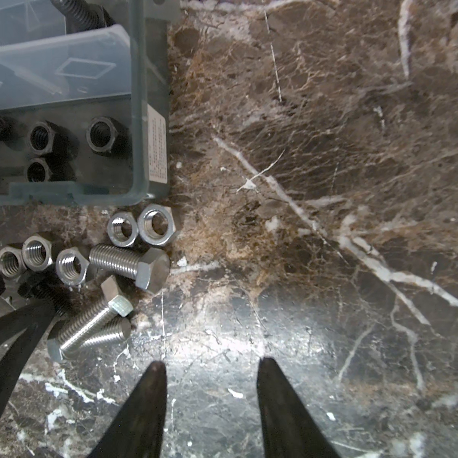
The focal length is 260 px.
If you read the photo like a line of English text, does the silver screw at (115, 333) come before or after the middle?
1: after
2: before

2

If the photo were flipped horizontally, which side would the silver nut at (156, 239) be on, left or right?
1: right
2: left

1

